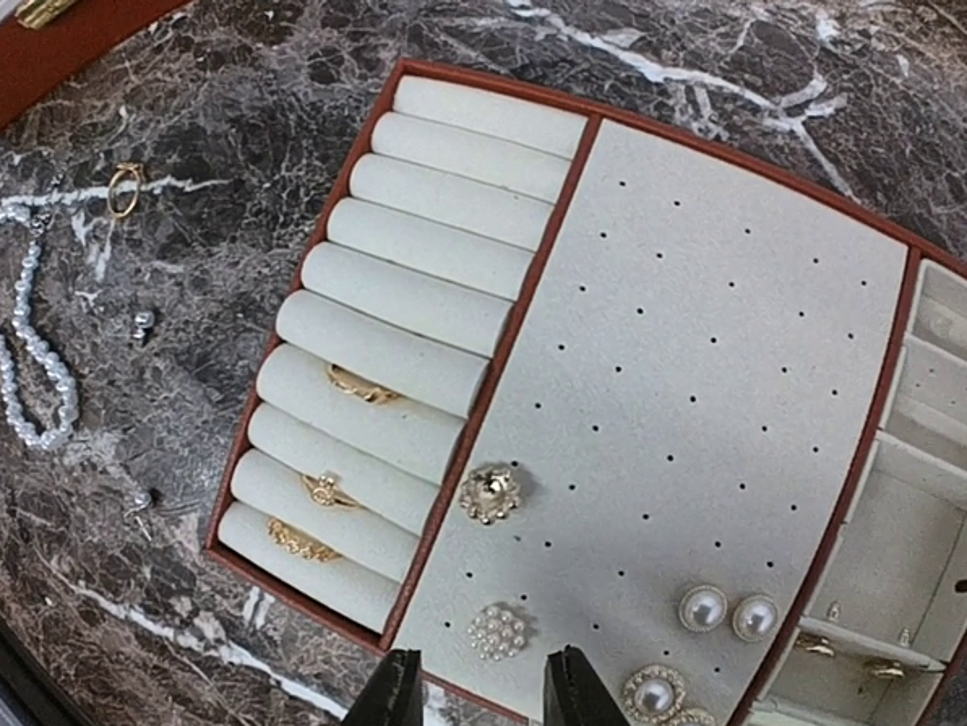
Relative to the tiny silvery stud at (x=653, y=691), is a leftward gripper move in the camera view a move away from or toward it? -> away from
To lose sight of the tiny silvery stud at (x=653, y=691) as quickly as possible by panning, which way should the camera go, left or right? -> left
